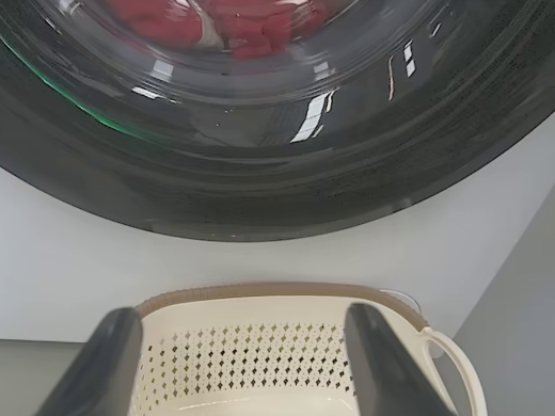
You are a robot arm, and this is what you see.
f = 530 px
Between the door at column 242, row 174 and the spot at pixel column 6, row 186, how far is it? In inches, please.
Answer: about 7.7 in
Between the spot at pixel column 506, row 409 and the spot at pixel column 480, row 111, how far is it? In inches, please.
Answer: about 15.7 in
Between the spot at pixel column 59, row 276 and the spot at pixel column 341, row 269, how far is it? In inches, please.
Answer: about 10.4 in
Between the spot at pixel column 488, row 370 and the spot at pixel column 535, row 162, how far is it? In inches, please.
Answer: about 11.9 in
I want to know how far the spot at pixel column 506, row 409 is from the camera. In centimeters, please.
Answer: about 58.4 cm
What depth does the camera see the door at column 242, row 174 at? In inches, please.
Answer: about 13.9 in
